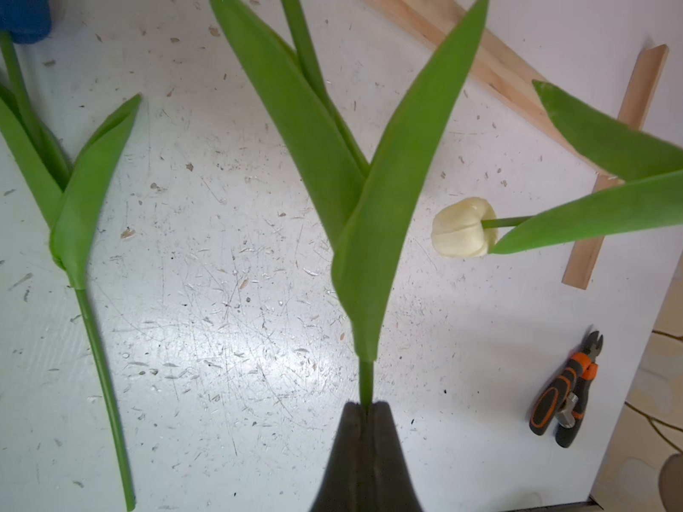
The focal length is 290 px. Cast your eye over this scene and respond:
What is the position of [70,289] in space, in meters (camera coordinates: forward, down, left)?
(0.193, 0.019, 0.166)

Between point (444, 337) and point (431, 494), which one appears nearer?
point (444, 337)

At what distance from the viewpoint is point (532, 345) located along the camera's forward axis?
0.34 m

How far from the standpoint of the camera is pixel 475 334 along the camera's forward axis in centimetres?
30.4

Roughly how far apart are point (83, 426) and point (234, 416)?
0.09 metres

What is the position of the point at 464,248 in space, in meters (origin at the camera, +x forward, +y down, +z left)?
(0.182, -0.005, -0.081)

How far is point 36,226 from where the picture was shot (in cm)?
18.3

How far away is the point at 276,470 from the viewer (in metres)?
0.26

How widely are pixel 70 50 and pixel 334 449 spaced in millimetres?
234

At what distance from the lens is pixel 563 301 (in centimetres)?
34.1

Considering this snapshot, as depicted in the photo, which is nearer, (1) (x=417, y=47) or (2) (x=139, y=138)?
(2) (x=139, y=138)

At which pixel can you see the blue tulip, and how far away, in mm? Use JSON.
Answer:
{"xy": [85, 212], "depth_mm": 178}

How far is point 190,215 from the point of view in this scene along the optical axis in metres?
0.20

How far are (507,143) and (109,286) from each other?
346 millimetres

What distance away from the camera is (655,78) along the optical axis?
0.956 feet

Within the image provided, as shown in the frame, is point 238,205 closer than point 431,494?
Yes

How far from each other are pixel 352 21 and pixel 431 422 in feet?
1.17

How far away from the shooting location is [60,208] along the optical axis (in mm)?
172
